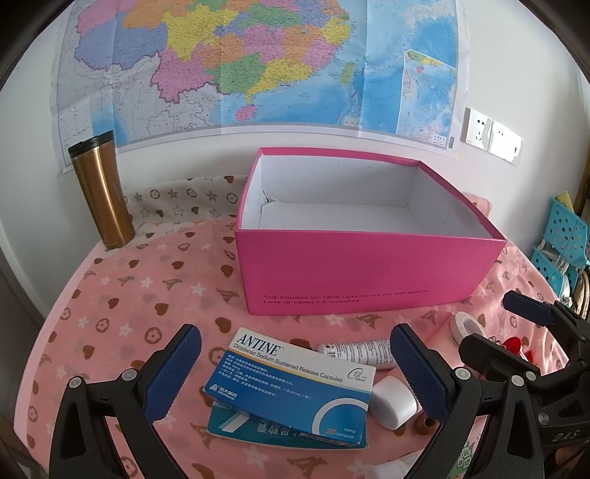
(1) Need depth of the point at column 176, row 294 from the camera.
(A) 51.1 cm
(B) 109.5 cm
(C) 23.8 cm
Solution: C
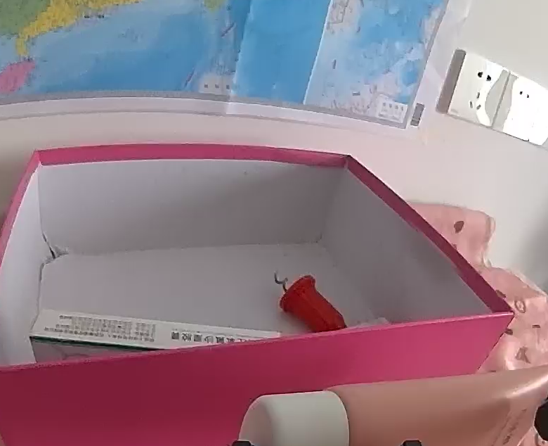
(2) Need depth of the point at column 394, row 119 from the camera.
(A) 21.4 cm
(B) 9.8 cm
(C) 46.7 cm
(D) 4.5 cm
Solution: C
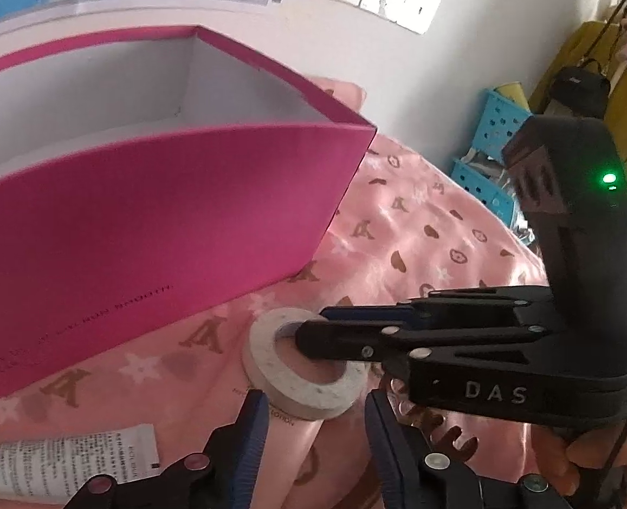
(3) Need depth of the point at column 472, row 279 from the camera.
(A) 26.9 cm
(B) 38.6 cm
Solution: A
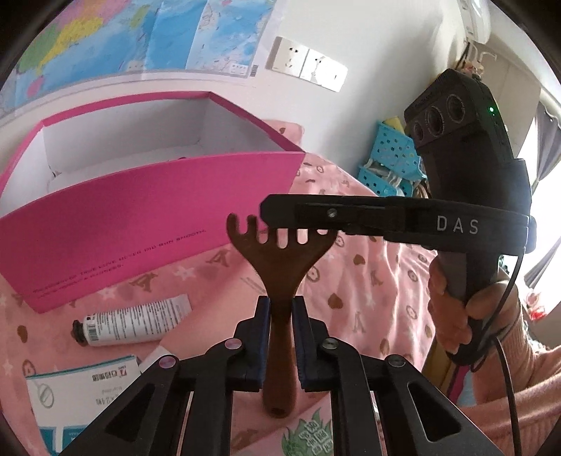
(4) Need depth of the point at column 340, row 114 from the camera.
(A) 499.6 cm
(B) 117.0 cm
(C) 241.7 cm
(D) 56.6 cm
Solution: D
